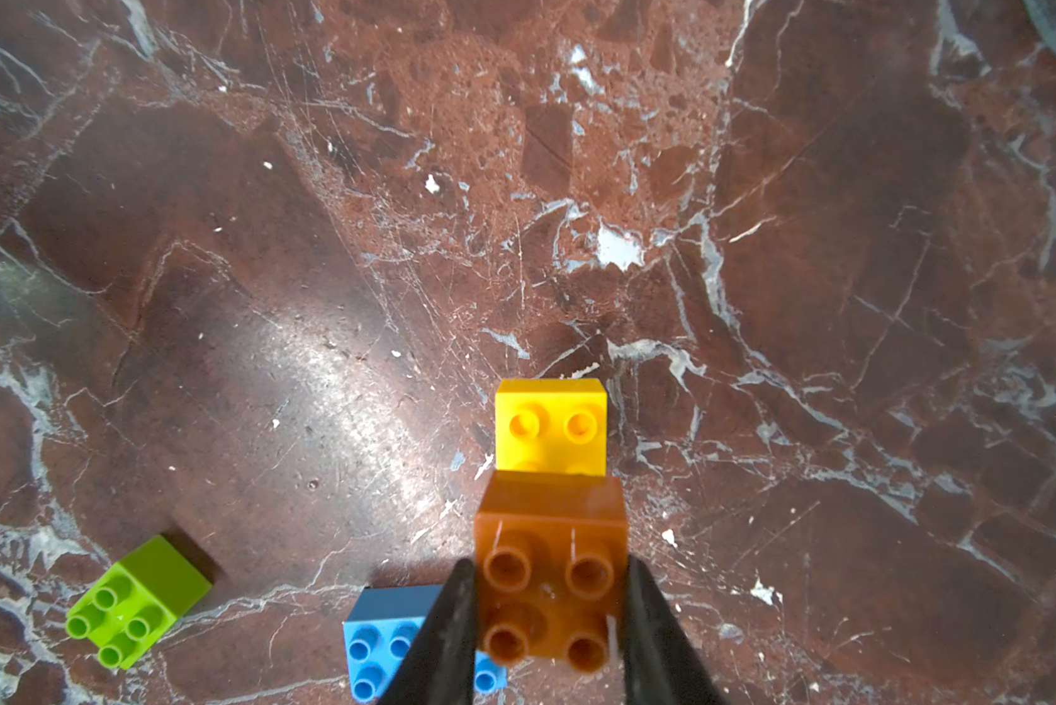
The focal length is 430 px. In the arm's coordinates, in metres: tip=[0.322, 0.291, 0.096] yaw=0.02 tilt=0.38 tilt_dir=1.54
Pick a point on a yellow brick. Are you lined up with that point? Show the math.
Yellow brick: pixel (549, 411)
Going straight down, the gripper lands at: (549, 576)
Offset right in the picture ≈ 0.001 m
Offset up in the picture ≈ 0.028 m
Picture right, in the arm's axes = (cos(yaw), sin(yaw)) = (cos(0.02), sin(0.02)) = (1.000, 0.020)
Picture up, in the arm's axes = (-sin(yaw), cos(yaw)) = (-0.020, 1.000)
Move = offset right × picture right + offset up × picture up = 0.001 × (1.000, 0.020) + 0.028 × (-0.020, 1.000) = (0.000, 0.028) m
New position = tip + move = (0.322, 0.291) + (0.000, 0.028) = (0.322, 0.319) m
Length of the move = √(0.000² + 0.028²) = 0.028 m
Lined up (within 0.02 m)? 0.028 ≥ 0.02, so no
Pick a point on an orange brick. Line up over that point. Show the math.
Orange brick: pixel (549, 527)
Going straight down, the gripper lands at: (549, 576)
Offset right in the picture ≈ -0.001 m
Offset up in the picture ≈ 0.015 m
Picture right, in the arm's axes = (cos(yaw), sin(yaw)) = (cos(0.02), sin(0.02)) = (1.000, 0.020)
Picture up, in the arm's axes = (-sin(yaw), cos(yaw)) = (-0.020, 1.000)
Move = offset right × picture right + offset up × picture up = -0.001 × (1.000, 0.020) + 0.015 × (-0.020, 1.000) = (-0.001, 0.015) m
New position = tip + move = (0.322, 0.291) + (-0.001, 0.015) = (0.321, 0.306) m
Length of the move = √((-0.001)² + 0.015²) = 0.015 m
Lined up before the move (within 0.02 m)? 0.015 < 0.02, so yes
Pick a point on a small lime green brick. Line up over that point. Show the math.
Small lime green brick: pixel (151, 587)
Going straight down, the gripper lands at: (549, 576)
Offset right in the picture ≈ -0.157 m
Offset up in the picture ≈ -0.051 m
Picture right, in the arm's axes = (cos(yaw), sin(yaw)) = (cos(0.02), sin(0.02)) = (1.000, 0.020)
Picture up, in the arm's axes = (-sin(yaw), cos(yaw)) = (-0.020, 1.000)
Move = offset right × picture right + offset up × picture up = -0.157 × (1.000, 0.020) + (-0.051) × (-0.020, 1.000) = (-0.156, -0.054) m
New position = tip + move = (0.322, 0.291) + (-0.156, -0.054) = (0.166, 0.237) m
Length of the move = √((-0.156)² + (-0.054)²) = 0.165 m
Lined up before the move (within 0.02 m)? 0.165 ≥ 0.02, so no
